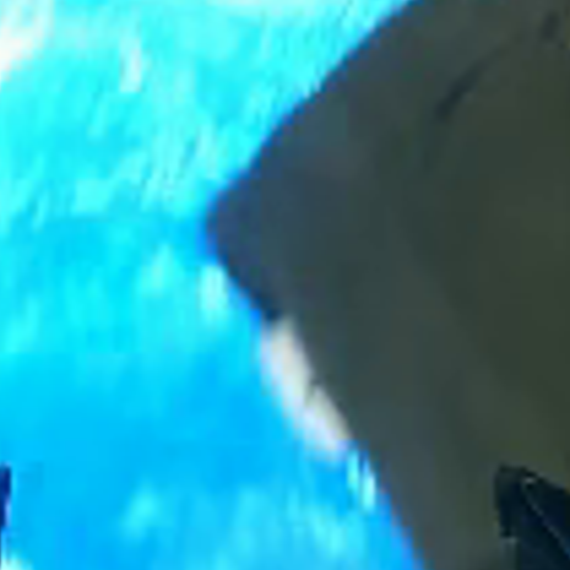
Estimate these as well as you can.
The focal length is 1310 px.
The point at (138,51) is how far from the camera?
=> approx. 9.5 in
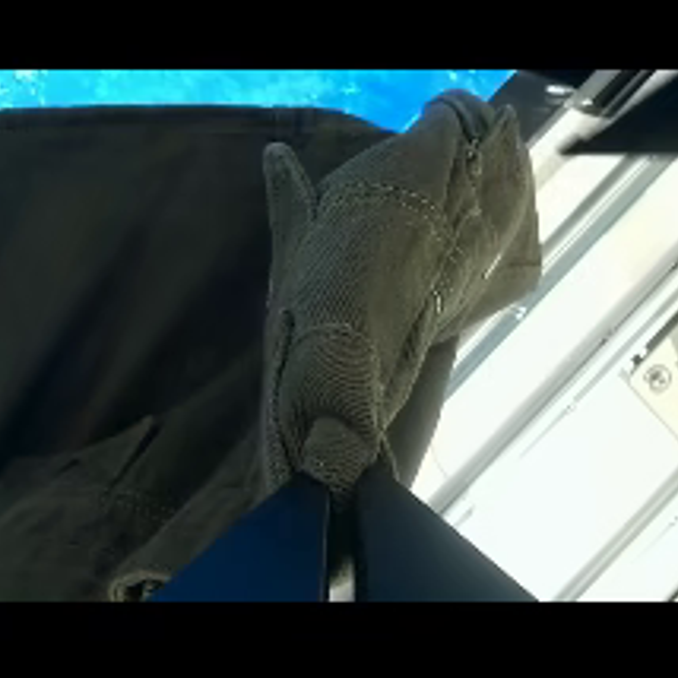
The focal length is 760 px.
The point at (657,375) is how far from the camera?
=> approx. 20.7 in
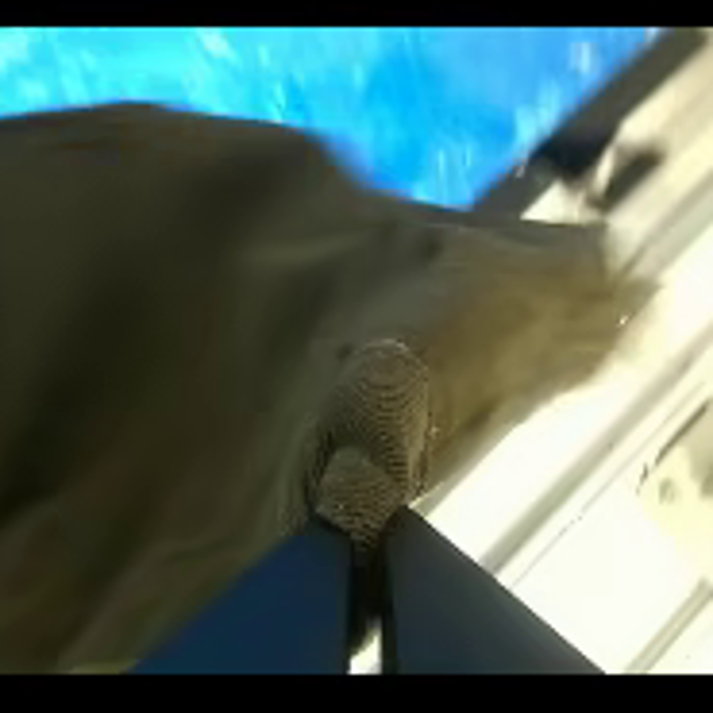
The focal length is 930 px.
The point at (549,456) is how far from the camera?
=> approx. 21.1 in
